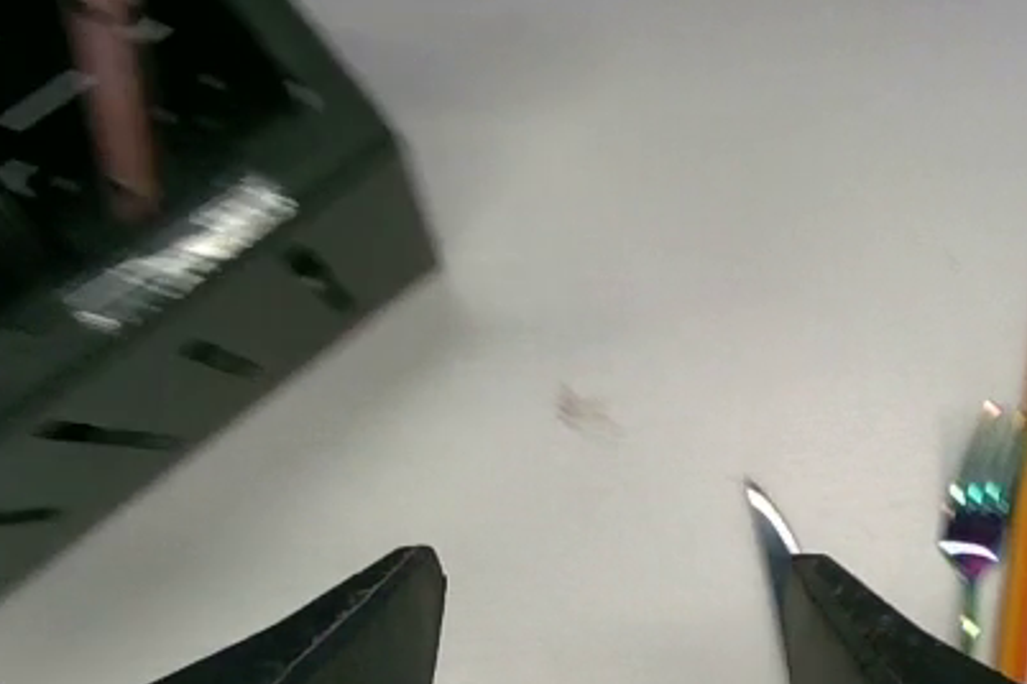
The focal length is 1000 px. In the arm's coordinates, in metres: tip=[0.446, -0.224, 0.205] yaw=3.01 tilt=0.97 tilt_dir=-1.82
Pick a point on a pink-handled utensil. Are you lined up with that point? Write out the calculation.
Pink-handled utensil: pixel (108, 49)
Spot straight below the gripper: (536, 552)
Error right in the picture: about -0.101 m
Error up in the picture: about 0.110 m
Picture right, in the arm's axes = (cos(yaw), sin(yaw)) = (cos(3.01), sin(3.01)) = (-0.991, 0.131)
Picture up, in the arm's axes = (-sin(yaw), cos(yaw)) = (-0.131, -0.991)
Move = error right * picture right + error up * picture up = -0.101 * (-0.991, 0.131) + 0.110 * (-0.131, -0.991) = (0.086, -0.122) m
Goal = tip + move = (0.446, -0.224) + (0.086, -0.122) = (0.532, -0.346) m
Length of the move = sqrt(0.086^2 + (-0.122)^2) = 0.149 m
Lined up (within 0.02 m)? 0.149 >= 0.02, so no
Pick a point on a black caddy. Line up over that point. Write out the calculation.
Black caddy: pixel (75, 213)
Spot straight below the gripper: (536, 552)
Error right in the picture: about -0.139 m
Error up in the picture: about 0.100 m
Picture right, in the arm's axes = (cos(yaw), sin(yaw)) = (cos(3.01), sin(3.01)) = (-0.991, 0.131)
Picture up, in the arm's axes = (-sin(yaw), cos(yaw)) = (-0.131, -0.991)
Move = error right * picture right + error up * picture up = -0.139 * (-0.991, 0.131) + 0.100 * (-0.131, -0.991) = (0.125, -0.117) m
Goal = tip + move = (0.446, -0.224) + (0.125, -0.117) = (0.571, -0.341) m
Length of the move = sqrt(0.125^2 + (-0.117)^2) = 0.171 m
Lined up to begin with (within 0.02 m)? 0.171 >= 0.02, so no
